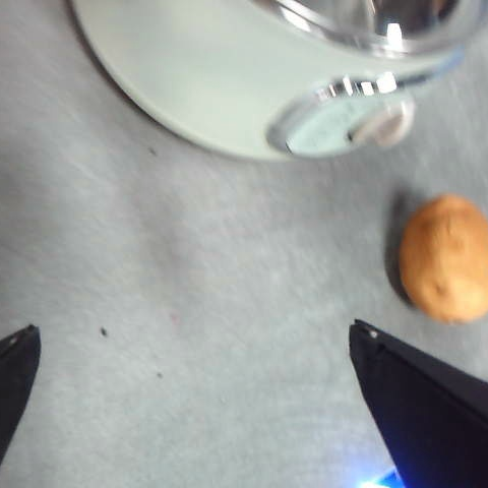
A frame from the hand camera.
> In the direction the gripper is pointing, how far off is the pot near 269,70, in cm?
13 centimeters
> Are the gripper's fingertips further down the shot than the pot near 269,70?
yes
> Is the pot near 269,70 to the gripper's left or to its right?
right
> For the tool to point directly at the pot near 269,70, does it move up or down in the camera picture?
up
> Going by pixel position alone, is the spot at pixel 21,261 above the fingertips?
yes
